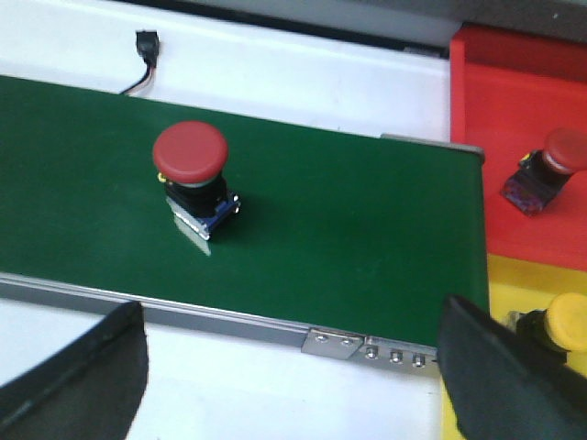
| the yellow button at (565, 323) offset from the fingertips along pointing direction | 134 mm |
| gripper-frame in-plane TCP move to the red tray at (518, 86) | 226 mm right, 25 mm up |
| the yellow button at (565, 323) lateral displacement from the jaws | 160 mm right |
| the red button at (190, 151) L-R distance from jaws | 54 mm left |
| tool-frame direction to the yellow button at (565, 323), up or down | down |
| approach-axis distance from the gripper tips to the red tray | 382 mm |
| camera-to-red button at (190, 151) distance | 226 mm |
